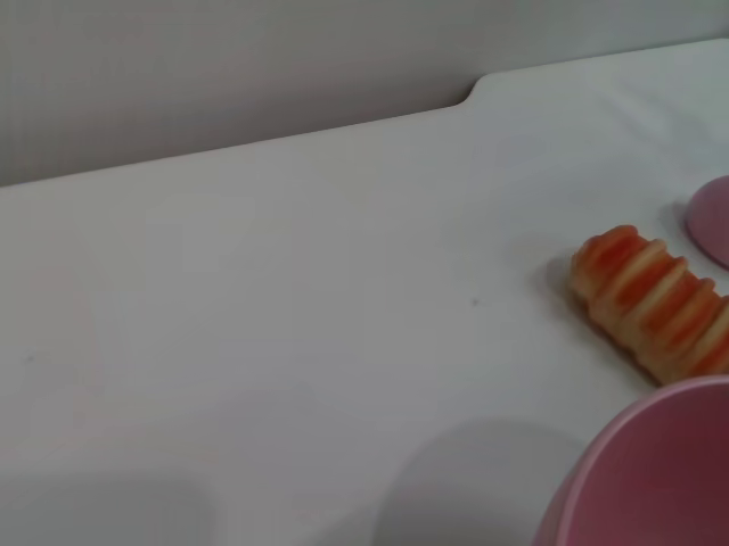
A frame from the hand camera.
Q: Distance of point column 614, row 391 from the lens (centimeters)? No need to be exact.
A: I'd estimate 34 cm.
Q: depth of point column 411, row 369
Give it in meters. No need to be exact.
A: Estimated at 0.31 m.
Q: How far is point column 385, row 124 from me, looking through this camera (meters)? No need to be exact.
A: About 0.42 m from the camera.
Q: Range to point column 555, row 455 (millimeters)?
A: I'd estimate 302 mm.
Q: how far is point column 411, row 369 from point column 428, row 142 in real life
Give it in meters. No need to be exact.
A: Best guess: 0.17 m.
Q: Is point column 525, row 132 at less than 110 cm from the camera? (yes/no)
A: yes
